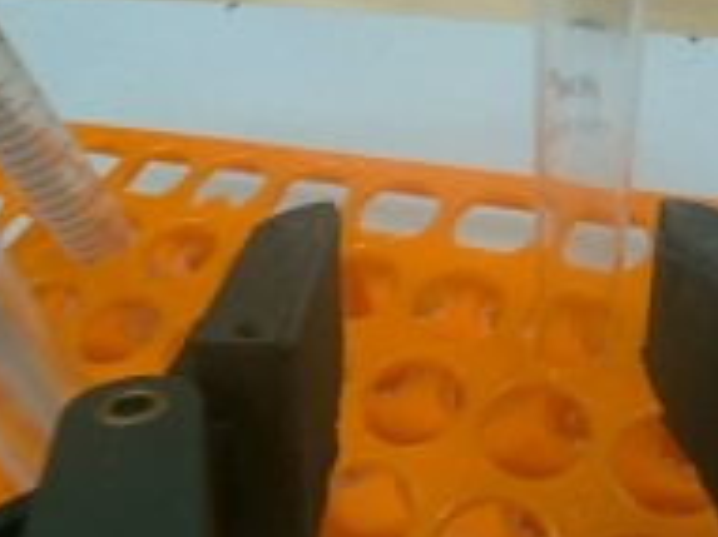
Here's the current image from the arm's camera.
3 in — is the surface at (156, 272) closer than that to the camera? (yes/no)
No.
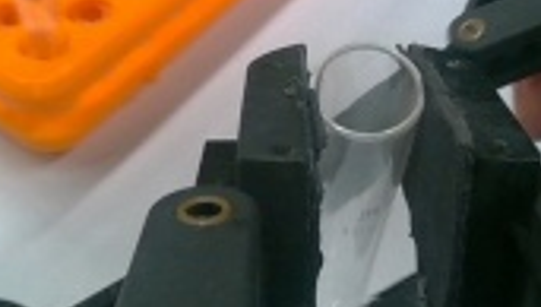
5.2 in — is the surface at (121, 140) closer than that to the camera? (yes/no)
No.
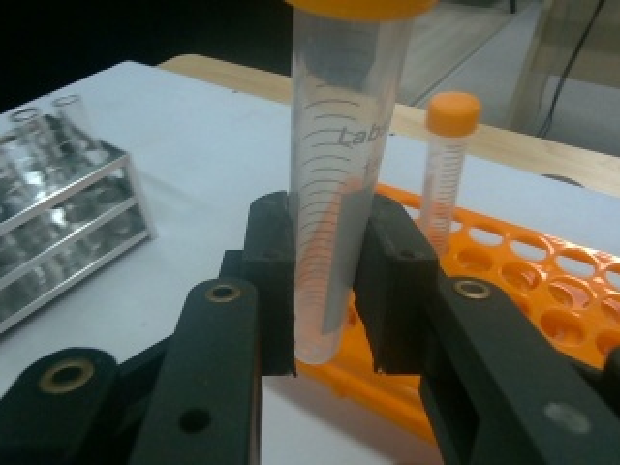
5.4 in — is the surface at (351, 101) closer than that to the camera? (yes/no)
Yes.
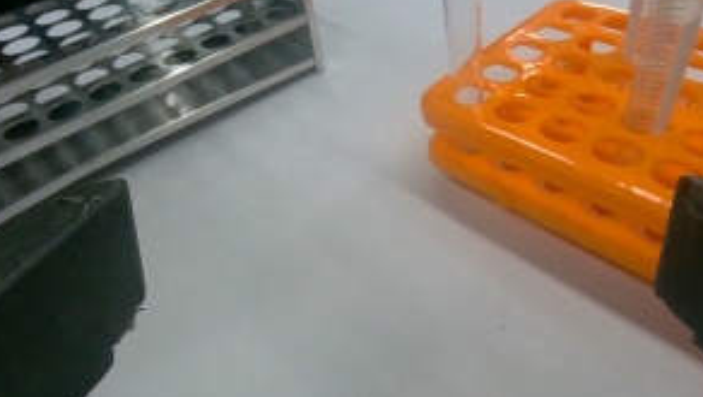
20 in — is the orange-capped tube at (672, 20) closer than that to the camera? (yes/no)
Yes.
